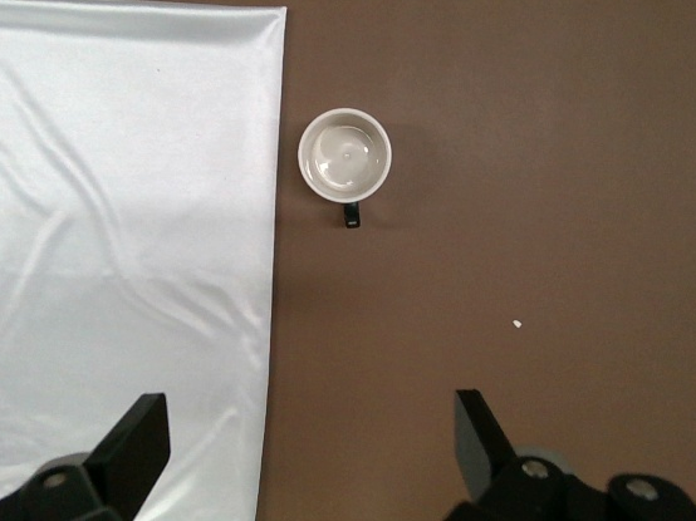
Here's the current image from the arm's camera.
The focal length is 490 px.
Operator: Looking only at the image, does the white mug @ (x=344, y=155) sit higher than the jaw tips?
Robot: yes
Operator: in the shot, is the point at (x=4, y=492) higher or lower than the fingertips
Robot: lower
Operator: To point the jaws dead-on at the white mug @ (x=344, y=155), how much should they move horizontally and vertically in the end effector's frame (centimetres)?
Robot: right by 1.5 centimetres, up by 9.0 centimetres
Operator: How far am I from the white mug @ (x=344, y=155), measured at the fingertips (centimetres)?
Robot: 43.5 centimetres
